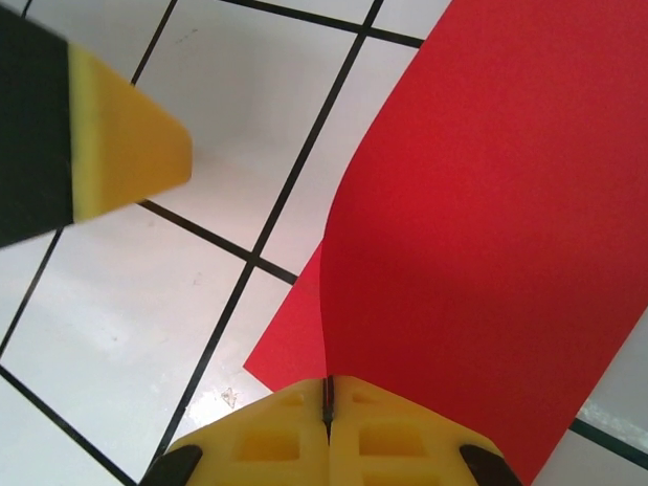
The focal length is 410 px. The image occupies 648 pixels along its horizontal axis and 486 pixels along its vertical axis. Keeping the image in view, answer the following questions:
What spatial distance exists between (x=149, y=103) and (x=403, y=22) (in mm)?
107

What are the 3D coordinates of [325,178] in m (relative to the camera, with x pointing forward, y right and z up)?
(0.157, 0.000, 0.024)

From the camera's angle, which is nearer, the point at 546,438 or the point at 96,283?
the point at 546,438

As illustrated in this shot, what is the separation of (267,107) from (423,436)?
142 mm

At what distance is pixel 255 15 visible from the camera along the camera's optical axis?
0.596ft

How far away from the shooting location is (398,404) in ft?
0.247

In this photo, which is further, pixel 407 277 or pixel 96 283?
pixel 96 283

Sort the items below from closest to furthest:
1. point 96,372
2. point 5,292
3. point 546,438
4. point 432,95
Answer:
point 546,438
point 432,95
point 96,372
point 5,292

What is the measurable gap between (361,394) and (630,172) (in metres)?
0.110

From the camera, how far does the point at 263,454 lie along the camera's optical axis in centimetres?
7.1

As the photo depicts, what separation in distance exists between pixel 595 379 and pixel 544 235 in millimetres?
44

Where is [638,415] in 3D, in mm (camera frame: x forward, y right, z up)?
(115, 88, -48)

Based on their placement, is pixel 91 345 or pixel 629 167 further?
pixel 91 345

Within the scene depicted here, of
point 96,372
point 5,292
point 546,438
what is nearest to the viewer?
point 546,438

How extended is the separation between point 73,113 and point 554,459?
15.3 centimetres

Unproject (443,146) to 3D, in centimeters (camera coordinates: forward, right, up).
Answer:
(14.4, 4.1, 3.3)

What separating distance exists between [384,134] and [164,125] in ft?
0.254

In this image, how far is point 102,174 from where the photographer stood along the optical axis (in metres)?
0.088

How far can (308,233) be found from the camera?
0.155 metres

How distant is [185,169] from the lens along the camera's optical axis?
115mm

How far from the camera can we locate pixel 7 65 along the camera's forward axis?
0.076 metres

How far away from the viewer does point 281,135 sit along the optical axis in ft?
0.546

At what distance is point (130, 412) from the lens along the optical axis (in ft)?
0.538
